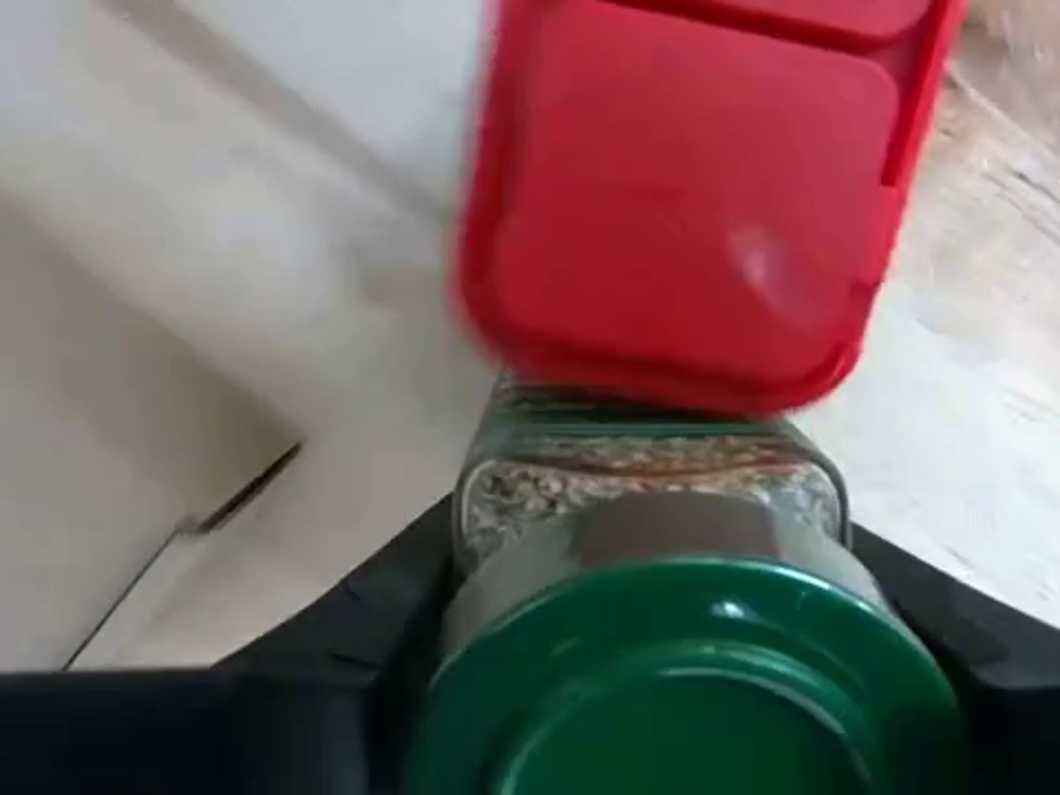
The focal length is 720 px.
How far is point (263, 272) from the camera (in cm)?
16.0
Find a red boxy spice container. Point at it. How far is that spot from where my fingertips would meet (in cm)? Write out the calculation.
Where the fingertips would meet: pixel (629, 523), depth ≈ 10.9 cm
Red boxy spice container: pixel (701, 135), depth ≈ 7.4 cm
Forward = object depth - fingertip depth = 7.4 - 10.9 = -3.5 cm
Right of the fingertips ≈ 0.4 cm
Down from the fingertips ≈ -4.6 cm
Total distance = sqrt(forward^2 + right^2 + down^2) = sqrt((-3.5)^2 + 0.4^2 + (-4.6)^2) = 5.8 cm
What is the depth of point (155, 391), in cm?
15.7
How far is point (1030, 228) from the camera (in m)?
0.16
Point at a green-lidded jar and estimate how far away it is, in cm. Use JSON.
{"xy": [685, 654], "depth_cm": 5.7}
